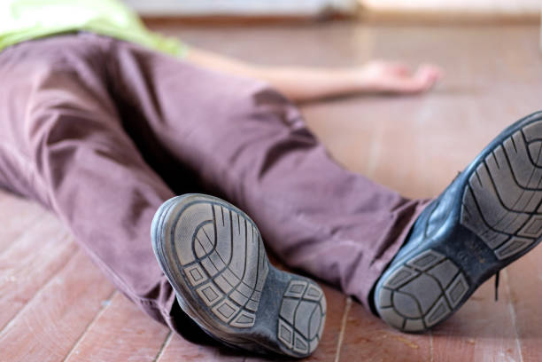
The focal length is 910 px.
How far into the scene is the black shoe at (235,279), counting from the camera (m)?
1.145 m
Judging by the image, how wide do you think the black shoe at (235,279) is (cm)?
12.5 cm
